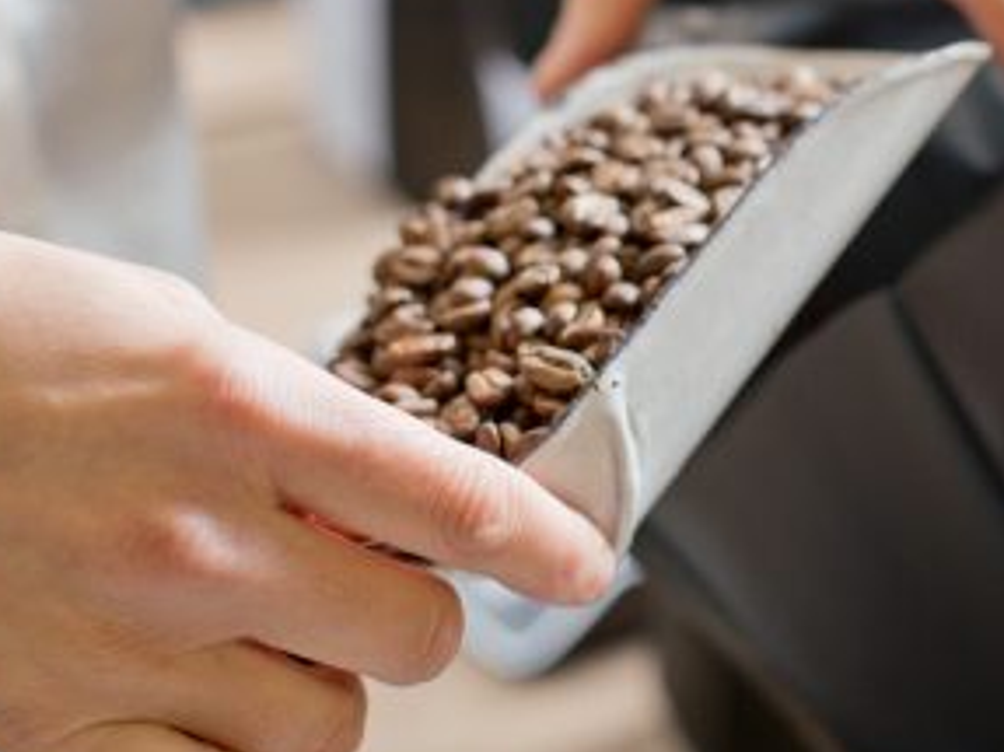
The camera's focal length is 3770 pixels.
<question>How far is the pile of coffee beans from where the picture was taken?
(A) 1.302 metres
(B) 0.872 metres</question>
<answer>B</answer>
